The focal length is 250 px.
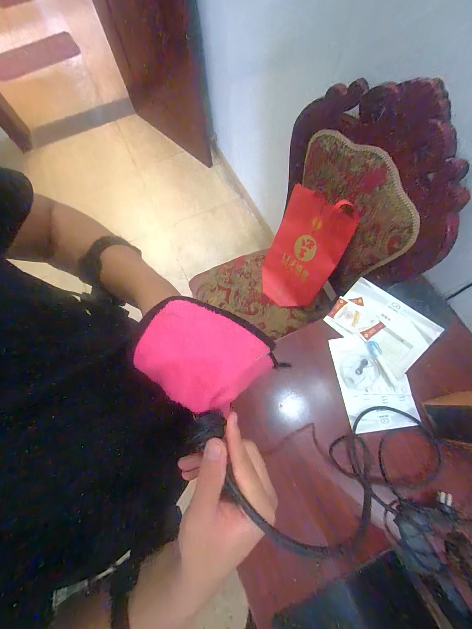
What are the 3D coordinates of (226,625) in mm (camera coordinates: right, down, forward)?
(-36, 1219, 963)

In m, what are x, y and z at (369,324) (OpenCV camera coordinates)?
(0.325, 0.024, 0.599)

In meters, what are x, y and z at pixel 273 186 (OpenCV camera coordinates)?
(0.276, -0.948, 1.817)

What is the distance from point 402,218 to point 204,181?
1790mm

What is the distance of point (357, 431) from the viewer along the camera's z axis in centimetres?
53.3

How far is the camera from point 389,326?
586 mm

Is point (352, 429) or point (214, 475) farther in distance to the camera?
point (352, 429)

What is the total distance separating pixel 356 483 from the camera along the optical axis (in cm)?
50.8

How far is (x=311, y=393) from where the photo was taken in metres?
0.574

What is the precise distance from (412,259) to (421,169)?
195mm

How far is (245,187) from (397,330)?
172.9 centimetres

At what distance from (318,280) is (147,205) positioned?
140.8 cm

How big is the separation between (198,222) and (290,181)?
4.187 feet

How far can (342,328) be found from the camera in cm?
60.7

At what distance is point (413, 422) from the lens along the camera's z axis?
20.77 inches

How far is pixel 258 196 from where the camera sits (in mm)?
1865

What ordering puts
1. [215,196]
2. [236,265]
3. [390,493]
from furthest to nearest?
[215,196]
[236,265]
[390,493]

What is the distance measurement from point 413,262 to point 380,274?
8.4 cm

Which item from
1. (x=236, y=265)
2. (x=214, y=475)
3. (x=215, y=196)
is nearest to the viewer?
(x=214, y=475)

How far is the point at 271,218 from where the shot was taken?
6.113 ft

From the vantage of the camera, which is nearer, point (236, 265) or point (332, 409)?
point (332, 409)

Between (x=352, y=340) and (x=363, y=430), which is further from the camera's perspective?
(x=352, y=340)

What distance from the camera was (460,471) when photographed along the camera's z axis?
475 mm
